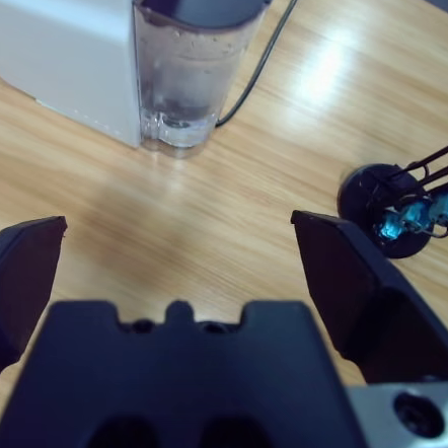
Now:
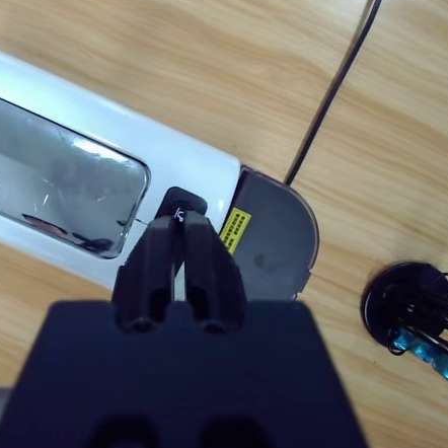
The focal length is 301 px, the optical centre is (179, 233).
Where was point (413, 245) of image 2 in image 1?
[377, 151]
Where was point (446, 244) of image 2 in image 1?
[408, 153]
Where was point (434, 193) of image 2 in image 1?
[385, 107]
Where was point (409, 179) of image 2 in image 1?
[361, 94]
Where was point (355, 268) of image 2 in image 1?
[326, 169]
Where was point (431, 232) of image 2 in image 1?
[391, 141]
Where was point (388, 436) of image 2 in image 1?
hidden
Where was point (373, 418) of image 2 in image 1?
hidden
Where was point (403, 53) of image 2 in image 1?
[335, 5]
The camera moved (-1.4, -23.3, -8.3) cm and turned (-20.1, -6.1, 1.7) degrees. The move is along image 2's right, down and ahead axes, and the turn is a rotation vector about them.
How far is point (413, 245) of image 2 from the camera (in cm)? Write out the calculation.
In image 1: (377, 151)
Lens distortion: small
Without the rotation = (377, 151) rotated by (20.1, 6.1, -1.7) degrees = (469, -5)
Shift in y = -5 − 245 = -250 px
Pixels from centre = -5 − 233 = -238 px
Depth = (focal length × move down − pixels from centre × move ahead) ÷ shift = (301 × (-23.3) − (-238) × (-8.3)) ÷ (-250) = (-7013.3 − 1975.4) ÷ (-250) = -8988.7 ÷ (-250) = 36.0 cm
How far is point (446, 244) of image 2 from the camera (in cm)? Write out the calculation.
In image 1: (408, 153)
Lens distortion: small
Without the rotation = (408, 153) rotated by (20.1, 6.1, -1.7) degrees = (513, -6)
Shift in y = -6 − 244 = -250 px
Pixels from centre = -6 − 233 = -239 px
Depth = (focal length × move down − pixels from centre × move ahead) ÷ shift = (301 × (-23.3) − (-239) × (-8.3)) ÷ (-250) = (-7013.3 − 1983.7) ÷ (-250) = -8997 ÷ (-250) = 36.0 cm
